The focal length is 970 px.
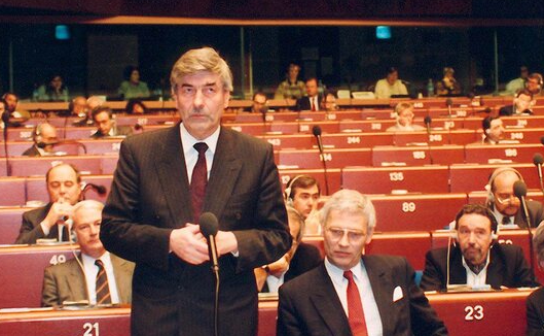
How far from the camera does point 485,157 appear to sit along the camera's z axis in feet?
25.0

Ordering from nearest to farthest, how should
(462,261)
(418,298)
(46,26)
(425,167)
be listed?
(418,298), (462,261), (425,167), (46,26)

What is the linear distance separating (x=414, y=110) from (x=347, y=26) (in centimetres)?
368

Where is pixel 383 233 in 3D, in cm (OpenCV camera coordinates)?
(52, 30, 448)

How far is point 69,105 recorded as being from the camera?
13590 mm

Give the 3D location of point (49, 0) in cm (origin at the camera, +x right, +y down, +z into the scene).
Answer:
(-283, -213, 1249)

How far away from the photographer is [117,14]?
1350 cm

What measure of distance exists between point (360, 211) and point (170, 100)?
1210cm

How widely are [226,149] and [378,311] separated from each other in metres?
0.73

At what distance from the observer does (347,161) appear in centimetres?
776

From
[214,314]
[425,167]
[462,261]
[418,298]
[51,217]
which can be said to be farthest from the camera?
[425,167]

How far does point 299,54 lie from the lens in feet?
52.3

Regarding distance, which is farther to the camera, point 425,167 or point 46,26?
point 46,26

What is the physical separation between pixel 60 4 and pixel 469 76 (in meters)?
7.01

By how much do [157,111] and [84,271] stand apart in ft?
34.2

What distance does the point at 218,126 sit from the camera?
2410 mm

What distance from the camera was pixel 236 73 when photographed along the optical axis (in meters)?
15.6

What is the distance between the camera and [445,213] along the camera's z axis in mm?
5405

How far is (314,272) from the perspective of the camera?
2817 mm

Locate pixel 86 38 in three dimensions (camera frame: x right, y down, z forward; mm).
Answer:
(-2836, -1978, 15004)

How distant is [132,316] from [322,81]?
13971mm

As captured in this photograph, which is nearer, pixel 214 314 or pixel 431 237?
pixel 214 314

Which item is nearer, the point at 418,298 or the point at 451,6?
the point at 418,298
